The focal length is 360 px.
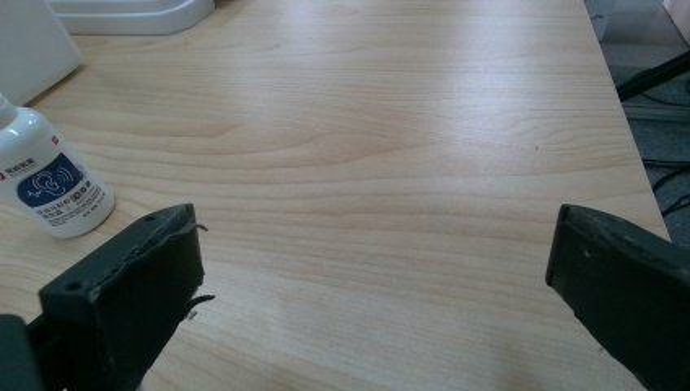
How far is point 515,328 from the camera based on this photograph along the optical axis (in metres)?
0.11

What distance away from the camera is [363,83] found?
21.4 cm

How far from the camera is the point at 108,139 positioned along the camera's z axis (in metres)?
0.21

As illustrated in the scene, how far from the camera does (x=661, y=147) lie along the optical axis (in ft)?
2.91

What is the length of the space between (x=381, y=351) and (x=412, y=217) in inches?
2.12

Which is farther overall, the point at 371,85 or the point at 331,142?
the point at 371,85

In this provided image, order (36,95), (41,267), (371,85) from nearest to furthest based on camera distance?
(41,267), (371,85), (36,95)

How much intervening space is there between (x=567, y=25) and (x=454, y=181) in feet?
0.56

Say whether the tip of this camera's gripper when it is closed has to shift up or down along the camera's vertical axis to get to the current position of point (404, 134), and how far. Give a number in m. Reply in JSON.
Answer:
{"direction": "up", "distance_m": 0.037}

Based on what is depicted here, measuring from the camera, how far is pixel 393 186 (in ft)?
0.51

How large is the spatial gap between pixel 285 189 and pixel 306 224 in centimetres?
2.4

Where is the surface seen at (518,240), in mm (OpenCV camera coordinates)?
(64, 17, 130)

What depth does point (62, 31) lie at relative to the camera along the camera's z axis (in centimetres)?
25.6

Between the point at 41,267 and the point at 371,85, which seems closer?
the point at 41,267

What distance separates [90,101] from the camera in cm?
23.9

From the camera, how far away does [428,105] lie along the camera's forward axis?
19.2cm

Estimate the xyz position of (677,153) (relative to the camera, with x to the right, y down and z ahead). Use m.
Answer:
(0.823, -0.102, 0.868)

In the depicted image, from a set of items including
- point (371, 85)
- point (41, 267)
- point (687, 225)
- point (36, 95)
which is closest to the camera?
point (41, 267)

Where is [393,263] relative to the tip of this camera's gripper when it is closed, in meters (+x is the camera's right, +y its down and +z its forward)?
(0.009, 0.018, 0.018)

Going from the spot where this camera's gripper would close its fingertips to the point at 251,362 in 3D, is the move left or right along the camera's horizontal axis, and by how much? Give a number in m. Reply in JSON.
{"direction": "left", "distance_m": 0.038}

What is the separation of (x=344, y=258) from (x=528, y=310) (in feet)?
0.21

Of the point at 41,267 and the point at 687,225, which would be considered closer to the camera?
the point at 41,267

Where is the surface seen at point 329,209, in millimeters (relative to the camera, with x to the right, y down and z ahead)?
(-6, 6, 151)

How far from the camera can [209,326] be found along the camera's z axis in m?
0.12

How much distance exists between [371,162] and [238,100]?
0.10 m

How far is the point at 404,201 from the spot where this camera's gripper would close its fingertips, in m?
0.04
